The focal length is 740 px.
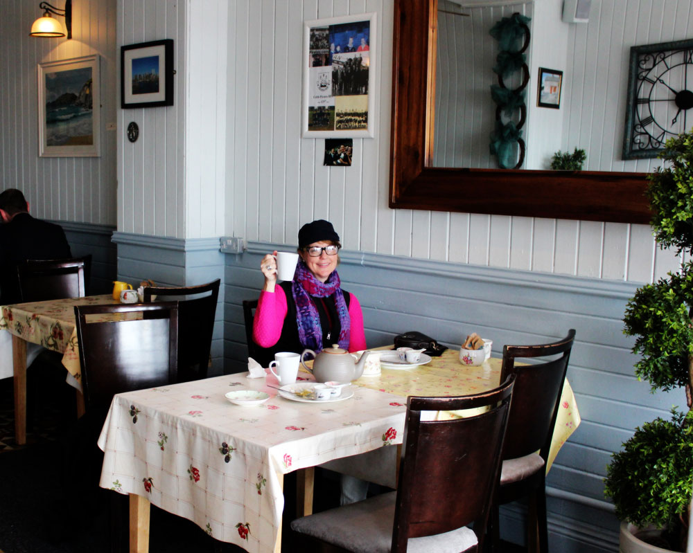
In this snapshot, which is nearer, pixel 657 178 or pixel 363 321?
pixel 657 178

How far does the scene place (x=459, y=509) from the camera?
1872 mm

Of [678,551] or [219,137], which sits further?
[219,137]

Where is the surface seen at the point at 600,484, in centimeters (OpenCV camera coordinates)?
(96, 79, 279)

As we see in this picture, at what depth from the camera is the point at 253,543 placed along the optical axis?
5.97 feet

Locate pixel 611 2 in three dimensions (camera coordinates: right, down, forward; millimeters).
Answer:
(961, -995, 2666)

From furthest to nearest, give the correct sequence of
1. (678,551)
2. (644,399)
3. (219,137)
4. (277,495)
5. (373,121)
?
(219,137)
(373,121)
(644,399)
(678,551)
(277,495)

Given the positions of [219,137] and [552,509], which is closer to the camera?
[552,509]

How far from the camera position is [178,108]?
12.8ft

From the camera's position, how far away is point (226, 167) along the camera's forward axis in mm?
4051

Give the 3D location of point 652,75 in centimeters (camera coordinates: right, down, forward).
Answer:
(108, -71, 259)

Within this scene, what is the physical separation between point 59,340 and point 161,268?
0.88m

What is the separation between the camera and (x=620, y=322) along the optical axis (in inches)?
107

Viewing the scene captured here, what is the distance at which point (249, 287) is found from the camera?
13.1 ft

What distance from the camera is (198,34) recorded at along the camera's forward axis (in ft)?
12.7

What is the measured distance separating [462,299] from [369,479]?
915 millimetres

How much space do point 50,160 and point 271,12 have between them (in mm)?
2418

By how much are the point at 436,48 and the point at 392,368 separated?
1.39 meters

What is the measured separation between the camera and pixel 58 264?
4.13 meters

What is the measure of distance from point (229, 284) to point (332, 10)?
155cm

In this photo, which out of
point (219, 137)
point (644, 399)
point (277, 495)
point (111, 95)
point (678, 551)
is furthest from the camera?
point (111, 95)

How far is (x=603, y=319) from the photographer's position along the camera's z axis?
9.01ft

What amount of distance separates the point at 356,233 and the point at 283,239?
49 cm
